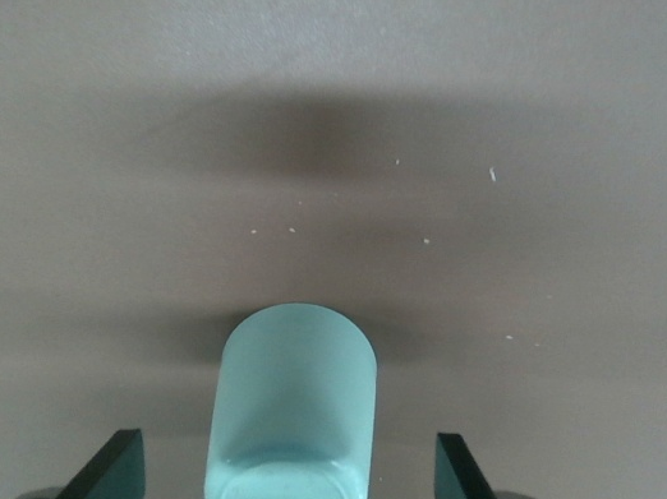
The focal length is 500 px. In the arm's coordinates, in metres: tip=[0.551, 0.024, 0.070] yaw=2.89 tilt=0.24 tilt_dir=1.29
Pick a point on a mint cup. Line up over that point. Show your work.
Mint cup: pixel (294, 406)
Spot straight below the gripper: (295, 444)
Error right in the picture ≈ -0.001 m
Error up in the picture ≈ 0.006 m
Picture right, in the arm's axes = (cos(yaw), sin(yaw)) = (cos(2.89), sin(2.89)) = (-0.969, 0.249)
Picture up, in the arm's axes = (-sin(yaw), cos(yaw)) = (-0.249, -0.969)
Move = error right · picture right + error up · picture up = -0.001 · (-0.969, 0.249) + 0.006 · (-0.249, -0.969) = (-0.001, -0.006) m
Target = tip + move = (0.551, 0.024) + (-0.001, -0.006) = (0.550, 0.018) m
Distance to move = √((-0.001)² + (-0.006)²) = 0.006 m
Already lined up (within 0.02 m)? 0.006 < 0.02, so yes
